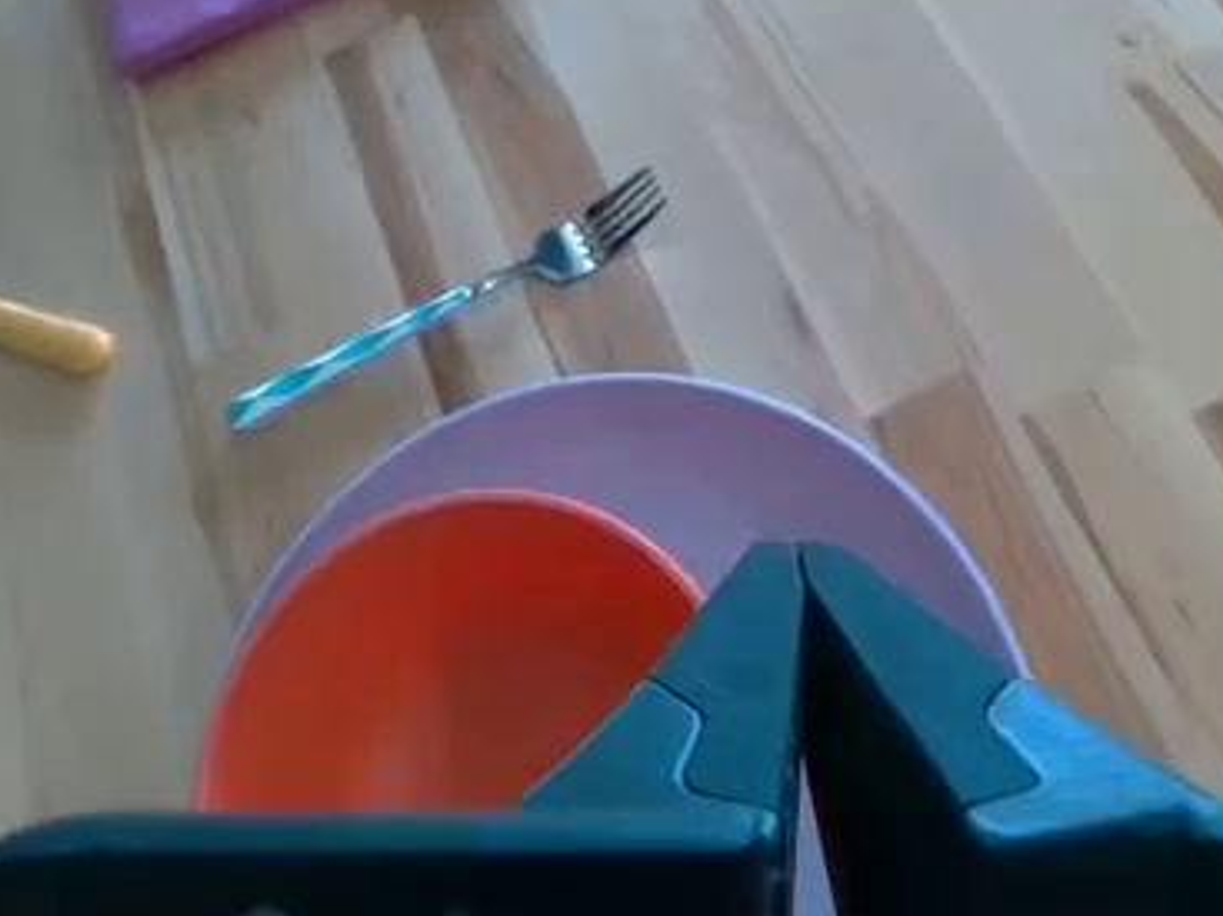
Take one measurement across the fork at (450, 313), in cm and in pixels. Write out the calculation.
Real size ≈ 18.3 cm
Opposite edges: (239, 432), (661, 197)
Size in the image = √((661 − 239)² + (432 − 197)²) = 483 px
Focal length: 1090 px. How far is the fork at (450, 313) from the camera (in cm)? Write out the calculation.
Distance = focal length × real size ÷ size in the image = 1090 × 18.3 ÷ 483 = 41.3 cm
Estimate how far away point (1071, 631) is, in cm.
32.6
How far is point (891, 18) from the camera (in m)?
0.414
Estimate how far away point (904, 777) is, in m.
0.068
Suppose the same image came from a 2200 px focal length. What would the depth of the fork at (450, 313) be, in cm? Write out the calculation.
Distance = focal length × real size ÷ size in the image = 2200 × 18.3 ÷ 483 = 83.4 cm
